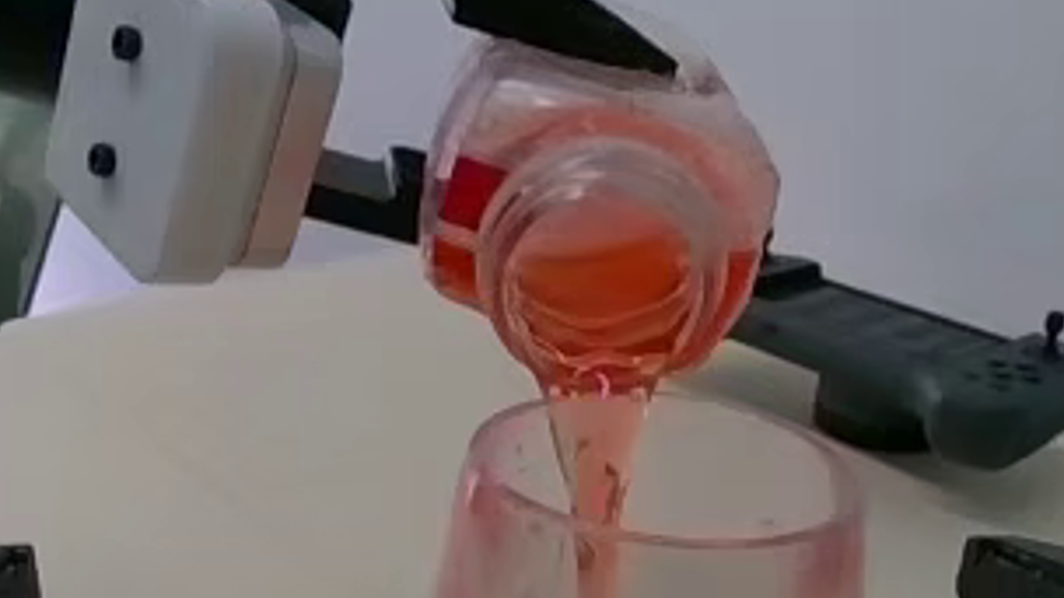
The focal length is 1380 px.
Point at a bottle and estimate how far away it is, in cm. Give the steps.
Pixel: (596, 211)
Edges: (425, 213), (768, 225)
Size in pixels = √((768 - 425)² + (225 - 213)²) = 343 px
Real size ≈ 6.0 cm
Depth = focal length · real size / size in pixels = 1380 · 6.0 / 343 = 24.1 cm
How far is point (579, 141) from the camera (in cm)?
23.2
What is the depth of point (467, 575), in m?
0.199
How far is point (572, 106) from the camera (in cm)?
23.8
